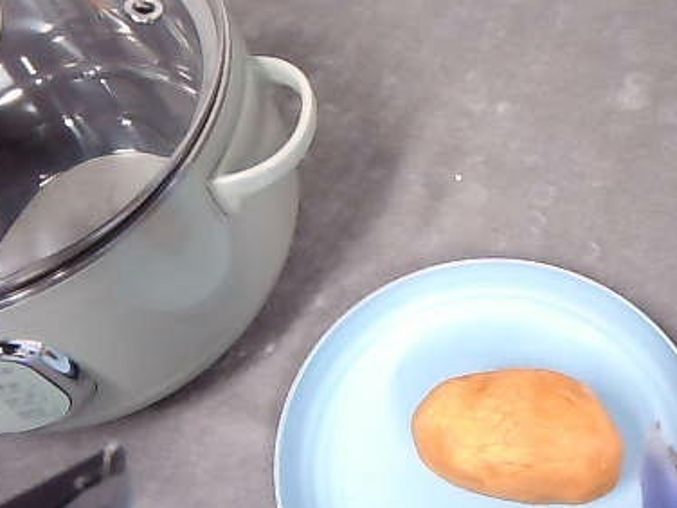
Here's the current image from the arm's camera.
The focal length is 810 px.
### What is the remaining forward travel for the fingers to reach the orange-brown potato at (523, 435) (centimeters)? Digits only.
17.7

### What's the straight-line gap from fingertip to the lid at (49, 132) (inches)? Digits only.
16.2

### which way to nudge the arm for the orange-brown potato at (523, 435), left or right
right

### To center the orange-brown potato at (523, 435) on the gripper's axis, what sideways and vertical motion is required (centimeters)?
5.5 right, 9.6 down

